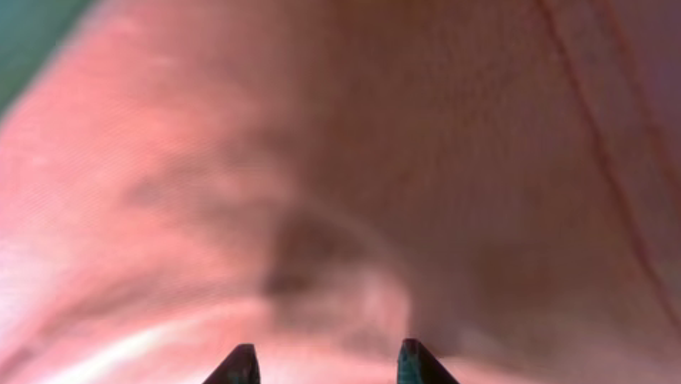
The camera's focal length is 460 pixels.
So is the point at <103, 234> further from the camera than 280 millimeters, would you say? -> No
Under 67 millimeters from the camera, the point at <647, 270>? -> No
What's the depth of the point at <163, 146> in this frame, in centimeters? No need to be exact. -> Close to 11 centimeters.
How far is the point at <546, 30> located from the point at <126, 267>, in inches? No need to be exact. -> Looks like 5 inches.
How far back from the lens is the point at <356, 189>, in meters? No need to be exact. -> It's 0.10 meters away.
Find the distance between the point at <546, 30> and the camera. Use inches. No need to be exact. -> The depth is 3 inches.
